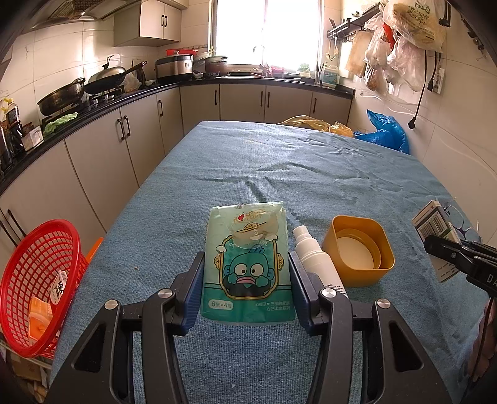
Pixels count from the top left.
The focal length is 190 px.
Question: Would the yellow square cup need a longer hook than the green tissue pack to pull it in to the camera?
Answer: yes

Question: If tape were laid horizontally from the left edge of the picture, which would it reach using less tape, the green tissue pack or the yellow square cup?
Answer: the green tissue pack

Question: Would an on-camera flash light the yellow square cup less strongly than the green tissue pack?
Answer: yes

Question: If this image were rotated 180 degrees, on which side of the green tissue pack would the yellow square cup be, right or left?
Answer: left

